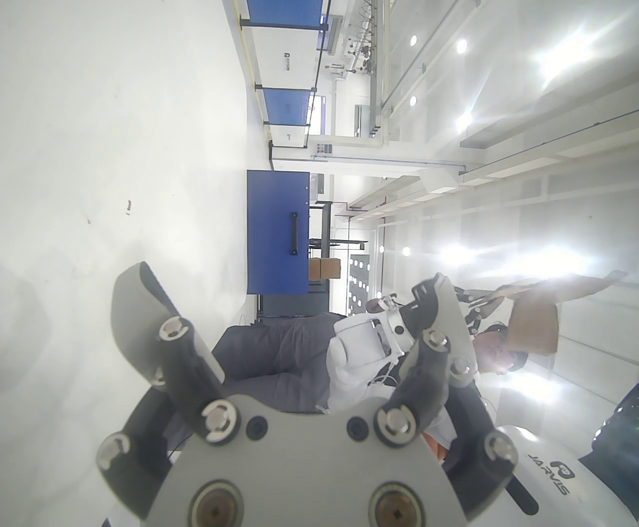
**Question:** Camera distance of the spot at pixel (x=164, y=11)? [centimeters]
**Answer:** Looks like 21 cm.

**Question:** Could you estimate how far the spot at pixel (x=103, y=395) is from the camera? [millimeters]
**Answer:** 150 mm or so.

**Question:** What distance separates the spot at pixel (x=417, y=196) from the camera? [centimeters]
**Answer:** Its depth is about 608 cm.

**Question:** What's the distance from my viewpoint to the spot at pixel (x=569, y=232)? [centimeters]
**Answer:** That's 352 cm.

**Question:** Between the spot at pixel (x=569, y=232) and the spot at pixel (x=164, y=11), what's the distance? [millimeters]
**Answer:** 5412 mm or so.

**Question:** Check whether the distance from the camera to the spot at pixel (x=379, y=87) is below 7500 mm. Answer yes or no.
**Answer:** Yes

